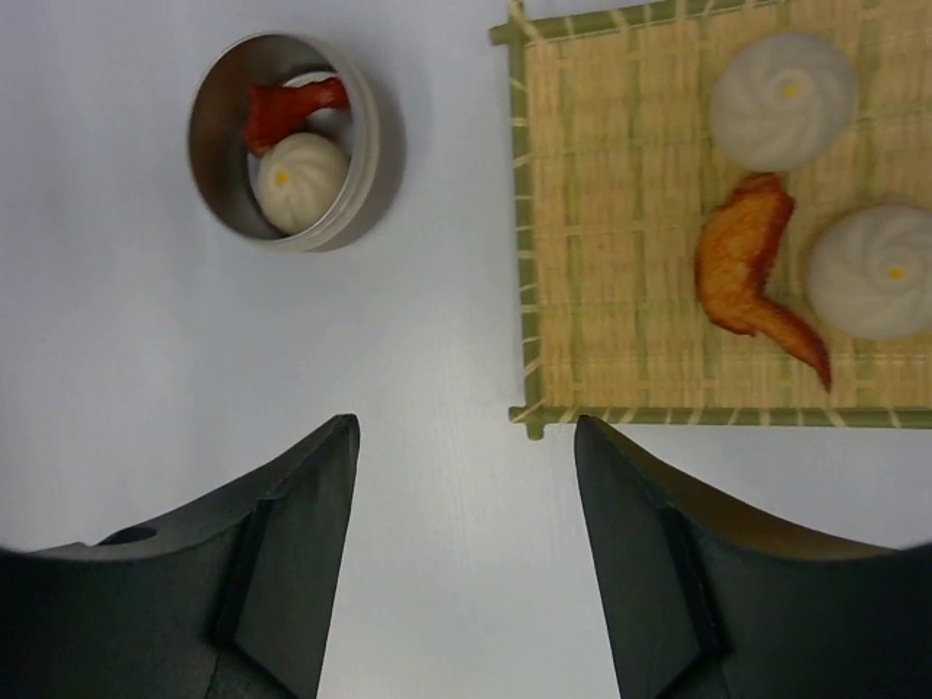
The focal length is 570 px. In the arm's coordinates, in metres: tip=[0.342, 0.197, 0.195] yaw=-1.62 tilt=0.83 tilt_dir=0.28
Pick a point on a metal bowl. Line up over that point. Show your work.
Metal bowl: at (264, 58)
Where the gripper would land: (571, 361)
Offset right in the picture ≈ -0.168 m
Offset up in the picture ≈ 0.169 m
Picture right, in the arm's axes = (cos(yaw), sin(yaw)) = (cos(-1.62), sin(-1.62)) = (-0.049, -0.999)
Picture up, in the arm's axes = (-sin(yaw), cos(yaw)) = (0.999, -0.049)
Move = offset right · picture right + offset up · picture up = -0.168 · (-0.049, -0.999) + 0.169 · (0.999, -0.049) = (0.177, 0.160) m
New position = tip + move = (0.342, 0.197) + (0.177, 0.160) = (0.519, 0.357) m
Distance to move = √(0.177² + 0.160²) = 0.239 m
Lined up already (within 0.02 m)? 0.239 ≥ 0.02, so no
